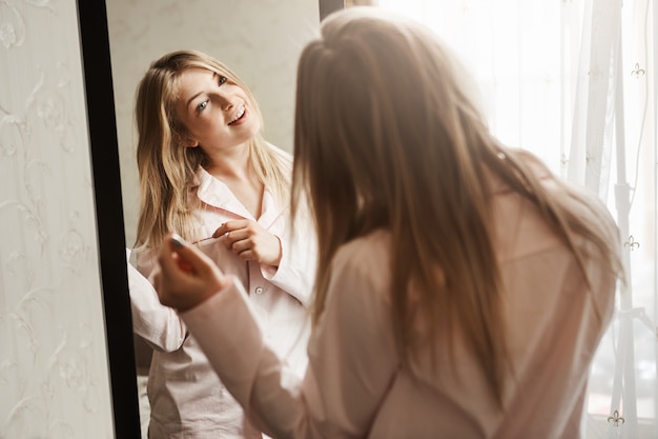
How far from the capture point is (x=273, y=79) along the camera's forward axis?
1082 millimetres

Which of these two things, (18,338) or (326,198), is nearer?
(326,198)

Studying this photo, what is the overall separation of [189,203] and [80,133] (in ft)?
1.07

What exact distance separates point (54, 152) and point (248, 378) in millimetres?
633

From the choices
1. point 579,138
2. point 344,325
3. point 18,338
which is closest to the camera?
point 344,325

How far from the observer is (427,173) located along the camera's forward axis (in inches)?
35.3

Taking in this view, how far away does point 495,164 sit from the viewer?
0.91 meters

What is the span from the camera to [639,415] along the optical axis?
45.3 inches

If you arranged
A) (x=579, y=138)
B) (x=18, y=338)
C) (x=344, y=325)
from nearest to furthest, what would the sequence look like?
(x=344, y=325) < (x=579, y=138) < (x=18, y=338)

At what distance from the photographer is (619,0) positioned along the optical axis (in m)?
1.05

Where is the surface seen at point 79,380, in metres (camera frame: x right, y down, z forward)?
(-0.50, 0.32, 1.37)

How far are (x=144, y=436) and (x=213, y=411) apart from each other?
0.71 feet

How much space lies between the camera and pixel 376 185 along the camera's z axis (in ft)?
2.99

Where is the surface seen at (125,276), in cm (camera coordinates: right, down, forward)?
(-38, 11, 128)

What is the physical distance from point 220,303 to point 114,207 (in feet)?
1.41

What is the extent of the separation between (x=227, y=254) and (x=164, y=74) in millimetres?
317

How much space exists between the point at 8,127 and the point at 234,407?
0.65 meters

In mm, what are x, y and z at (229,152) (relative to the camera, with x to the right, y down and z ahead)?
(-160, -109, 1114)

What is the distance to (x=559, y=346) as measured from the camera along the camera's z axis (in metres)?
0.91

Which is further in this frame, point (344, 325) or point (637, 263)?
point (637, 263)

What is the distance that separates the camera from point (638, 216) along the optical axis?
1.10 metres

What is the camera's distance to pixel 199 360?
115cm

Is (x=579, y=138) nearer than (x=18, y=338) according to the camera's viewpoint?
Yes
